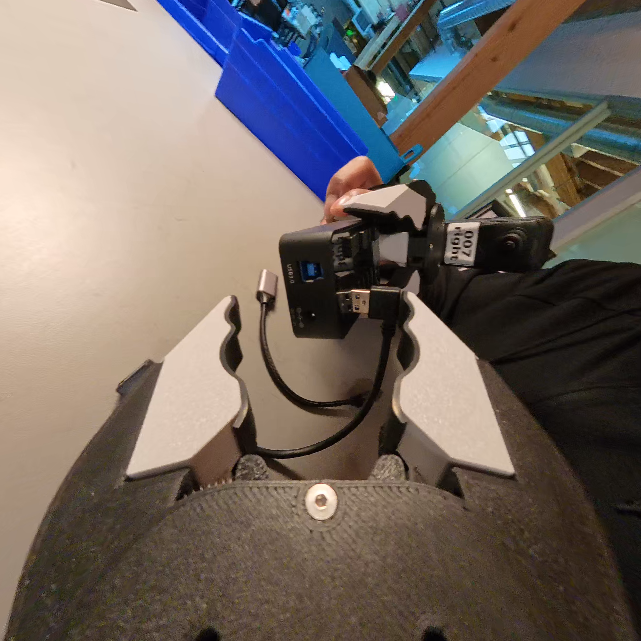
1. Depth of the hub seen at (319, 281) from the viewer? Answer in metres. Reply in plain English.
The hub seen at (319, 281) sits about 0.116 m away.
2. Distance of the silver plug seen at (267, 282) from the lens? Answer in metres. Reply in plain English.
It's about 0.247 m away.
3. Compute the depth of pixel (514, 169) in camera coordinates. Answer in metres. Reply in plain English.
Around 2.576 m.
4. Checking: how far is pixel (275, 14) from my camera right now? Answer in metres. Reply in plain English.
I'd estimate 3.572 m.
5. What is the distance between the camera and pixel (210, 332)? Answer in metres. Reply in plain English.
I'd estimate 0.101 m.
6. Taking depth into account, what's the distance between pixel (285, 159) and the hub seen at (319, 281)? Answer in metres. Reply in plain English.
Somewhere around 0.442 m.
7. From the camera, how far is pixel (602, 211)? Answer in metres. Reply in plain English.
Maybe 1.791 m.
8. Compute the depth difference, pixel (604, 171) minus pixel (591, 418). Answer in metres. Reply in plain English.
My estimate is 3.265 m.
